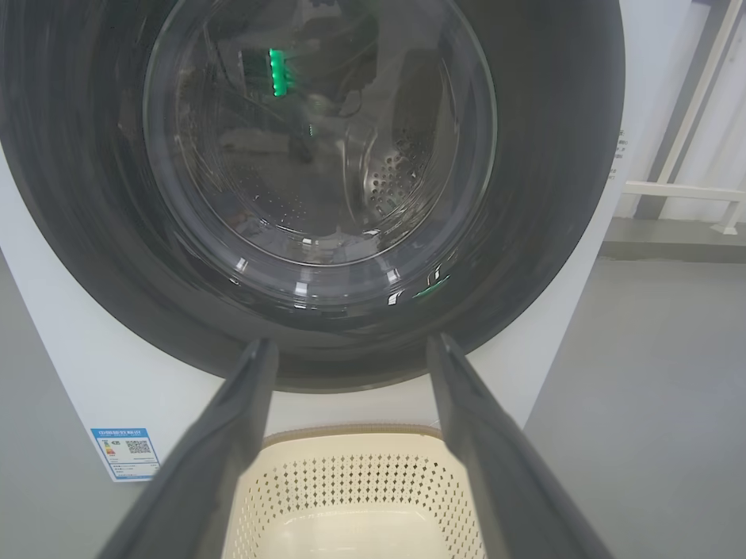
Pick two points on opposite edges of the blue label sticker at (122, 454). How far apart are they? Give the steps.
True size ~ 7.0 cm
Edge pixels: (103, 455), (155, 453)
Size in pixels = sqrt((155 - 103)**2 + (455 - 453)**2) = 52 px
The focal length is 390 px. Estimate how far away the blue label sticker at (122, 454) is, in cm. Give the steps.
Distance from the camera = focal length * true size / size in pixels = 390 * 7.0 / 52 = 52.5 cm
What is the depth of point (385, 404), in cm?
50.8
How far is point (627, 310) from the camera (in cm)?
108.8
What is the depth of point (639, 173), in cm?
141.0
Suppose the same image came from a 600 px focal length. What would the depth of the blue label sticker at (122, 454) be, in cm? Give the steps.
Distance from the camera = focal length * true size / size in pixels = 600 * 7.0 / 52 = 80.8 cm
